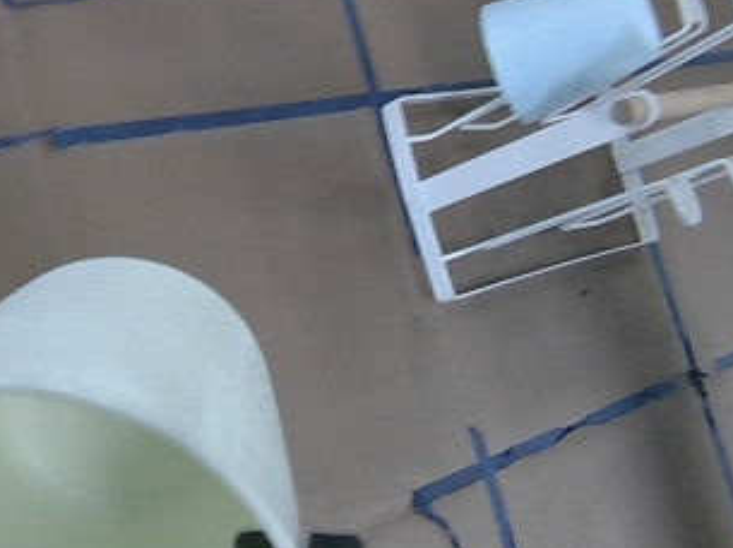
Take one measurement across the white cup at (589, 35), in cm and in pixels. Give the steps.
Real span ≈ 9.5 cm
Edges: (493, 68), (655, 14)
Span in the image = √((655 − 493)² + (68 − 14)²) = 171 px
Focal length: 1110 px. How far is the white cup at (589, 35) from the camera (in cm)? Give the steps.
Depth = focal length × real span ÷ span in the image = 1110 × 9.5 ÷ 171 = 61.7 cm
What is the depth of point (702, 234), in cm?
88.1
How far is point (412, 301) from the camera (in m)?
0.688
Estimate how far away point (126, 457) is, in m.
0.215
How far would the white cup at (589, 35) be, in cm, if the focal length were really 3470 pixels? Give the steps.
Depth = focal length × real span ÷ span in the image = 3470 × 9.5 ÷ 171 = 192.8 cm
